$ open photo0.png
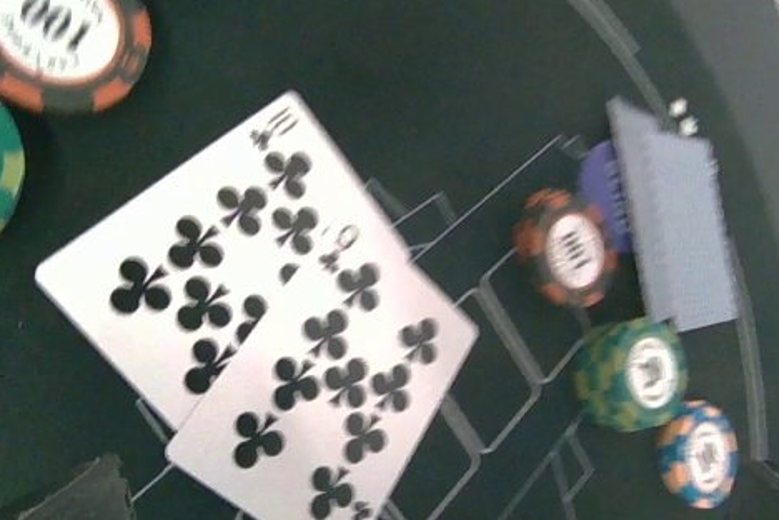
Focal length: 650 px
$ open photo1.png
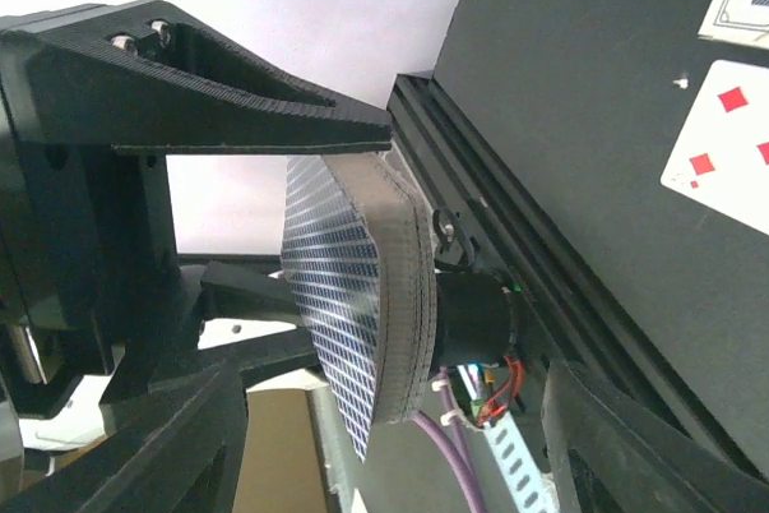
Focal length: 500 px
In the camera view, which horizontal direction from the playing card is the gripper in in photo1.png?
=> left
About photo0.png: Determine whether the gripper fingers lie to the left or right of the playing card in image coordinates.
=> right
